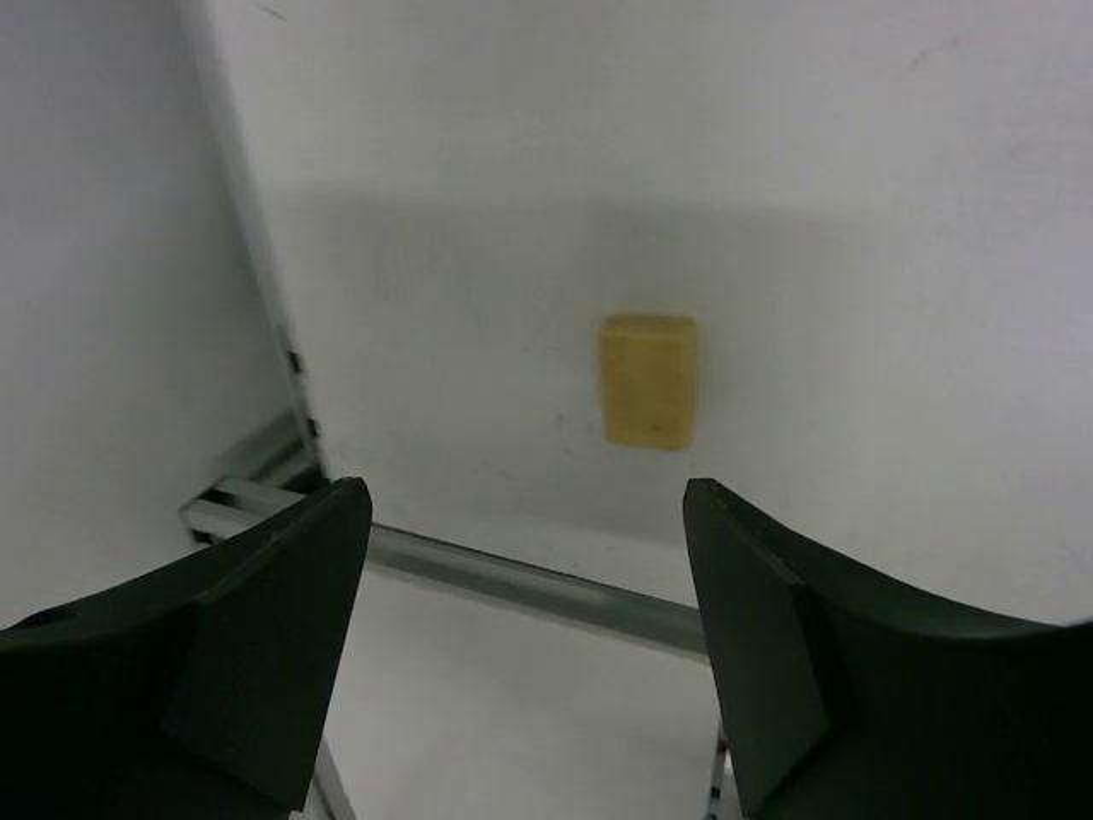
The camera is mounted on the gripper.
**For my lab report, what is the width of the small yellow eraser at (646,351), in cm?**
2.3 centimeters

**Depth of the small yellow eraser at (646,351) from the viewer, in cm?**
15.9 centimeters

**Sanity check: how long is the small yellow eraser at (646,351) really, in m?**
0.033 meters

